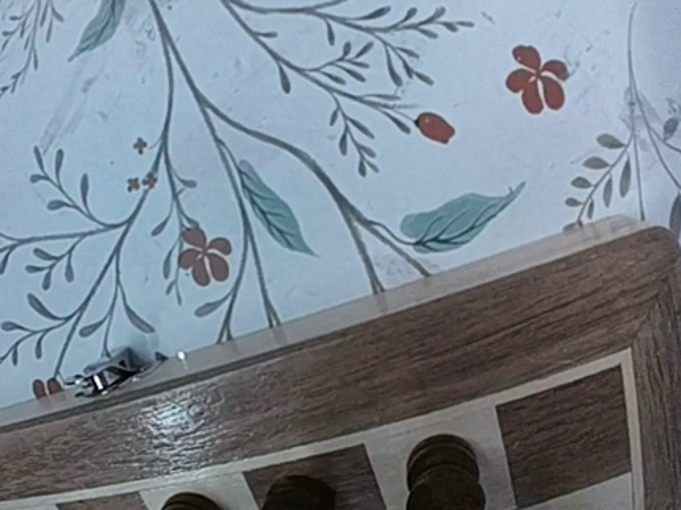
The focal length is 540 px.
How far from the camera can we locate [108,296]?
140mm

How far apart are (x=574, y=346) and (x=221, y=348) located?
0.085 m

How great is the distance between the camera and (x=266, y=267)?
0.136 meters

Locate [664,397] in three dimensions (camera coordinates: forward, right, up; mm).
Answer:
(109, 77, -32)

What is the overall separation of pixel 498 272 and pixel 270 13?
0.270 ft

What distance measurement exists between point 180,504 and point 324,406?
0.047 m

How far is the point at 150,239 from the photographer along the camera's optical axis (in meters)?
0.137

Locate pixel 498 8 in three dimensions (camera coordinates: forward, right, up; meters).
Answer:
(0.121, 0.040, 0.061)

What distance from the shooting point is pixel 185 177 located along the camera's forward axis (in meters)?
0.133

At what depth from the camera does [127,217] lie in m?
0.136

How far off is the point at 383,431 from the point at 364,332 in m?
0.024

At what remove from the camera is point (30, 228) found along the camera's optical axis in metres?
0.138

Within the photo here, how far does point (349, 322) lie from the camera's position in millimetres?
117

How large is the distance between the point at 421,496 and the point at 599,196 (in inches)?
3.35

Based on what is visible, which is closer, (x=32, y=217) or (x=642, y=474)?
(x=642, y=474)

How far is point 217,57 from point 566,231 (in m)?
0.098

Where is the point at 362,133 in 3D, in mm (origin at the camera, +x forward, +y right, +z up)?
(129, 6, 29)

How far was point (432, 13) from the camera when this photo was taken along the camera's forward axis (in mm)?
122

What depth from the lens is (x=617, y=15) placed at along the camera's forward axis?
0.119 meters

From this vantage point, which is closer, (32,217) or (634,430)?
(634,430)
